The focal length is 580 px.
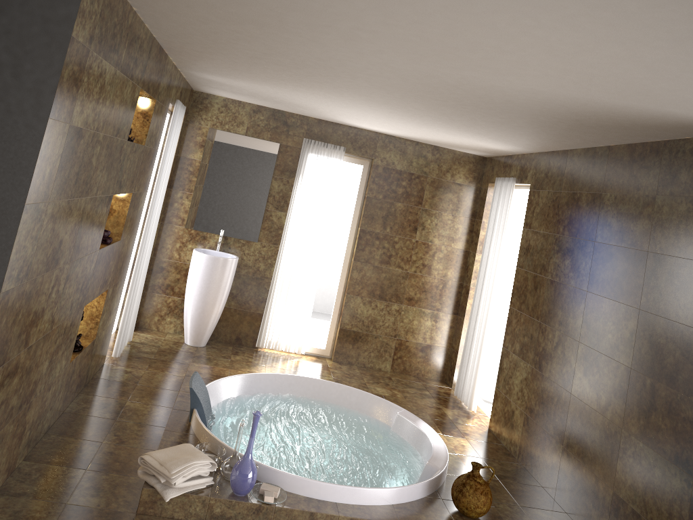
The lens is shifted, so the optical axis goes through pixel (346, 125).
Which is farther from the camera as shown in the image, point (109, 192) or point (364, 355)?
point (364, 355)

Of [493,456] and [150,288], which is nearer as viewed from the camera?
[493,456]

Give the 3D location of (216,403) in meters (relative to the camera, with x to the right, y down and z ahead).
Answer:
(-0.94, 2.00, 4.20)

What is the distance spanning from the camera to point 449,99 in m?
3.89

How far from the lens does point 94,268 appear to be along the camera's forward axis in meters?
3.72

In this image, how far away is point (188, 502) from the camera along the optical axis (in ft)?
9.56

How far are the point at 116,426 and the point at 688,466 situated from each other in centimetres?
330

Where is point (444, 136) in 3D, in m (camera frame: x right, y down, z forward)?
(0.96, 0.11, 5.70)

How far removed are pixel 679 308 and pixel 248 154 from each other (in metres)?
4.23

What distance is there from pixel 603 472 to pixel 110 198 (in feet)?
11.5

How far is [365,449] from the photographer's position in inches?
157

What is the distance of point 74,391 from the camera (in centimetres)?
393

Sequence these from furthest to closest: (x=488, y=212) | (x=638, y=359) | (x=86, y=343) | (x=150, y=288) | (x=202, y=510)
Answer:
(x=488, y=212)
(x=150, y=288)
(x=86, y=343)
(x=638, y=359)
(x=202, y=510)

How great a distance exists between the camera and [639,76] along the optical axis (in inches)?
100

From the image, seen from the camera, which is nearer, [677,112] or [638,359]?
[677,112]

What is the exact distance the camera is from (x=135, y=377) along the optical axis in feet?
15.1

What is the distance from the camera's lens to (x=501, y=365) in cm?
521

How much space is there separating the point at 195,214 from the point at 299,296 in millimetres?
1396

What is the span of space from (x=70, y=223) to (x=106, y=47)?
92 cm

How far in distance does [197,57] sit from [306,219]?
99.5 inches

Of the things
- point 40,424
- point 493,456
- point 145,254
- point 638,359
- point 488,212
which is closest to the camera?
point 40,424

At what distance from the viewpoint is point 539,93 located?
3.22 metres

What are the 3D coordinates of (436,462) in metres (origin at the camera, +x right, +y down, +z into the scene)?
(0.57, 2.14, 3.71)
